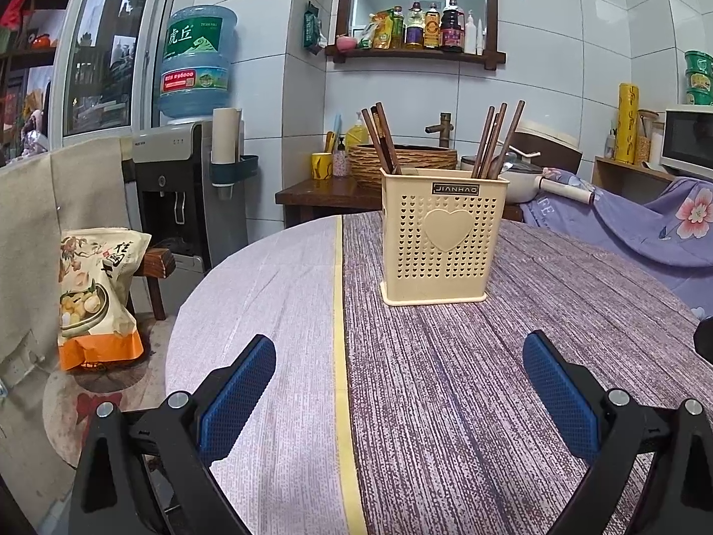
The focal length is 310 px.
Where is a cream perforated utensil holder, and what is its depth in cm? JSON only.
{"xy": [441, 215], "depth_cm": 32.6}
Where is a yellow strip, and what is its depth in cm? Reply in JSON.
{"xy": [351, 500], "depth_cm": 13.9}
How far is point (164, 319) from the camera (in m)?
0.436
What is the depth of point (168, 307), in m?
0.892
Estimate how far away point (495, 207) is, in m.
0.333
